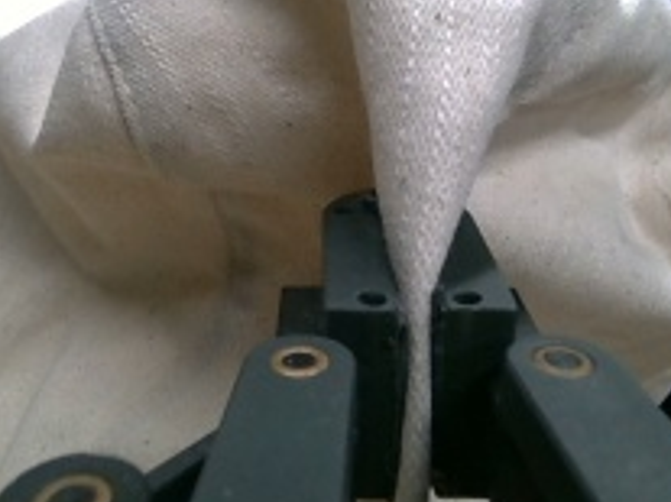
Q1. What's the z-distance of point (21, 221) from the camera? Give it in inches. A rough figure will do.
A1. 6 in

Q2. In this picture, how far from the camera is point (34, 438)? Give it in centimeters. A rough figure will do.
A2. 13 cm

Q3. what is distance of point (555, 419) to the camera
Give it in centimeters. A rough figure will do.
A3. 7 cm

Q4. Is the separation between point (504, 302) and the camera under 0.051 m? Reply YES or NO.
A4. NO

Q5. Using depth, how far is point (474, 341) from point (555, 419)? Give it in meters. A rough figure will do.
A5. 0.02 m

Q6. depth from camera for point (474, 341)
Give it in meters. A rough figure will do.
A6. 0.08 m

